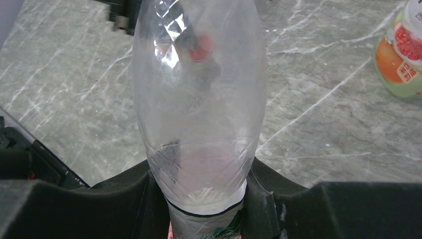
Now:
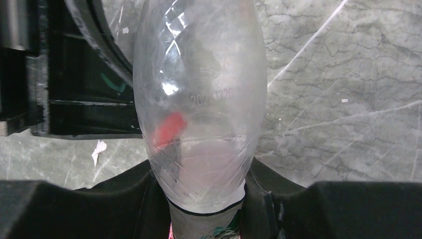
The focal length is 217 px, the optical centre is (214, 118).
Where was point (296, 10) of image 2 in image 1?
[306, 90]
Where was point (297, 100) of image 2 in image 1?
[299, 140]
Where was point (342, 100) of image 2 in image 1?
[326, 144]
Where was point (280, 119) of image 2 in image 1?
[288, 149]
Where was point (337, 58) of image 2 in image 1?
[325, 119]
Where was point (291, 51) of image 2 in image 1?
[300, 111]
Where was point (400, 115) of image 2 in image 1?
[358, 159]
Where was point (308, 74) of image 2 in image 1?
[308, 126]
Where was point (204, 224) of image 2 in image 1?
moved
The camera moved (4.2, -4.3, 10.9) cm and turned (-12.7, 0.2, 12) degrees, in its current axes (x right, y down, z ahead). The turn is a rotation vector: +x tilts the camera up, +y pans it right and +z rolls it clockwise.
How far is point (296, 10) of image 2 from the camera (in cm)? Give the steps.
In image 1: (306, 90)
Lens distortion: small
Without the rotation = (306, 90) rotated by (12.7, -0.2, -12) degrees = (298, 19)
Shift in y = 19 - 10 = 9 px, too small to triangulate
Depth by eye ≈ 16.1 cm
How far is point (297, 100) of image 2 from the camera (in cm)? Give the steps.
In image 1: (299, 140)
Lens distortion: small
Without the rotation = (299, 140) rotated by (12.7, -0.2, -12) degrees = (297, 74)
Shift in y = 74 - 100 = -26 px
Pixels from centre = 74 - 118 = -44 px
Depth = (focal length · move down - pixels from centre · move ahead) / shift = (217 · (-4.3) - (-44) · 10.9) / (-26) = (-933.1 - (-479.6)) / (-26) = -453.5 / (-26) = 17.4 cm
